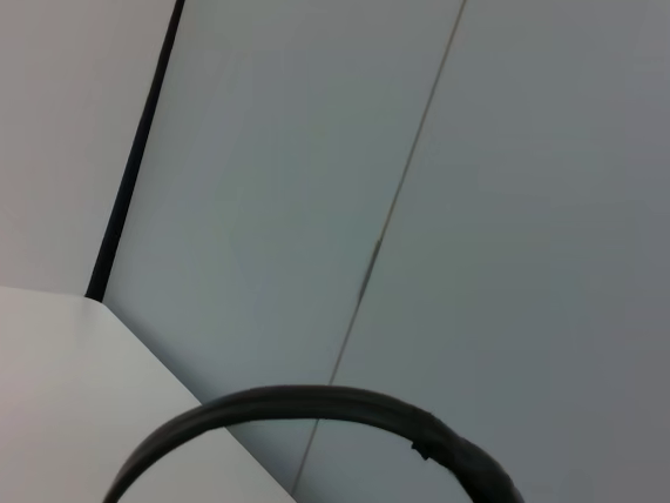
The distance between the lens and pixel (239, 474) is 54 cm.
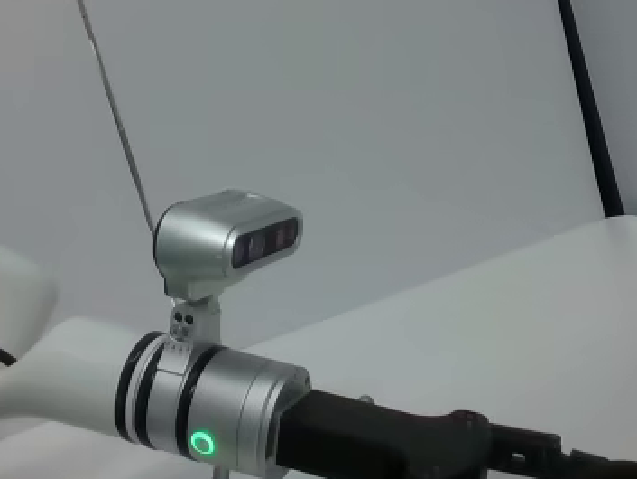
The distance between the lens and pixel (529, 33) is 94 cm.
